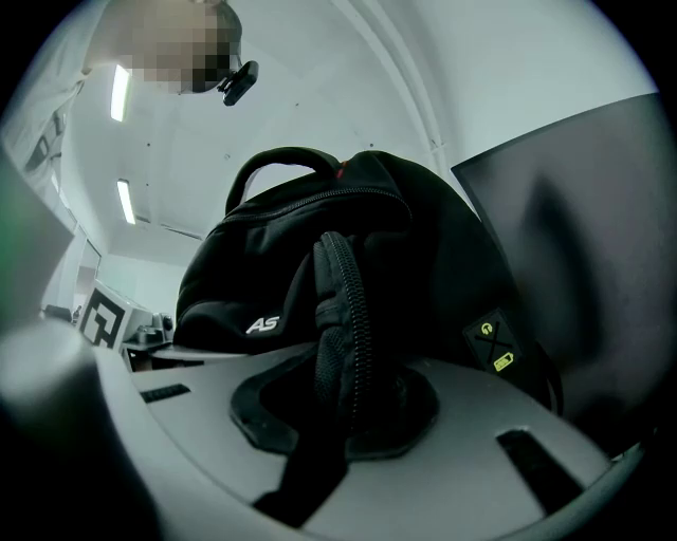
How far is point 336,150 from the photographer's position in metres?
2.113

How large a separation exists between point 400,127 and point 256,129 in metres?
1.982

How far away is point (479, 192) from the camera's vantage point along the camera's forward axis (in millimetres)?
124

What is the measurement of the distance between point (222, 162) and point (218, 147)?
0.270 m

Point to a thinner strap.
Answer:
[341, 339]

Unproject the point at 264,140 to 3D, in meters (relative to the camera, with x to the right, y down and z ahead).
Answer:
(-1.030, -1.782, 1.770)

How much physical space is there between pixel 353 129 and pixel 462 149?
148.3 centimetres

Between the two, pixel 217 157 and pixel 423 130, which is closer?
pixel 423 130

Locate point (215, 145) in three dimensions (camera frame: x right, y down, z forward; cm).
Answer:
(-176.8, -175.0, 160.8)

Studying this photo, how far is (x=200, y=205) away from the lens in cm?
253.4

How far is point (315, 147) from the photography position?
203.0 centimetres

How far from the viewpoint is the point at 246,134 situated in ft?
5.327

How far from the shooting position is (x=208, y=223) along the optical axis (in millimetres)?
3053

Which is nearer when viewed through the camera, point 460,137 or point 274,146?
point 460,137

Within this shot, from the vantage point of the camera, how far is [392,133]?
1.855 metres

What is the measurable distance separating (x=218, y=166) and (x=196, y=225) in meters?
1.913

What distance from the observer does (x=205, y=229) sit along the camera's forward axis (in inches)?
126.94
